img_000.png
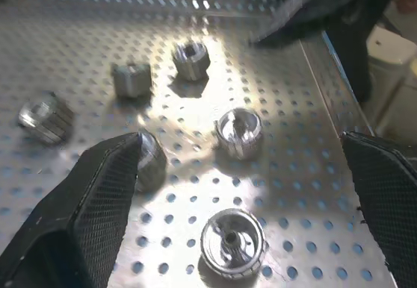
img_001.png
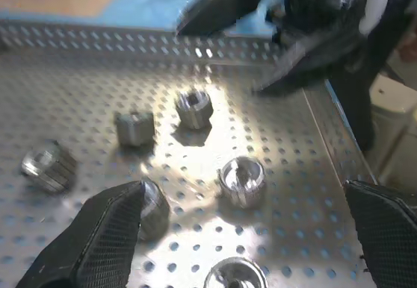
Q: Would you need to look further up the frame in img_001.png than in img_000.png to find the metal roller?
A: no
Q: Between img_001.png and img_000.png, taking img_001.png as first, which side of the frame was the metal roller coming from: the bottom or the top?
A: the bottom
